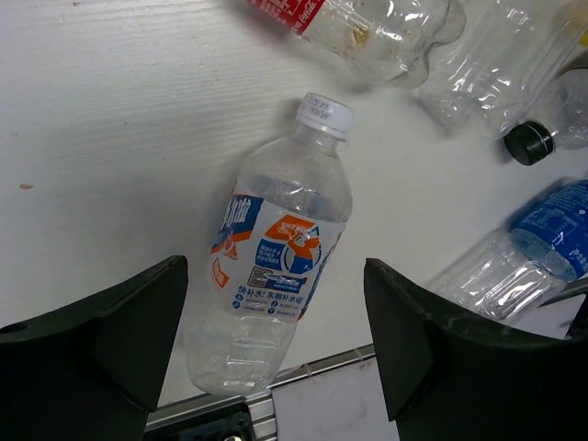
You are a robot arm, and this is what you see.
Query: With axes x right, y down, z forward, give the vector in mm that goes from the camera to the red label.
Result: (5, -96, 164)
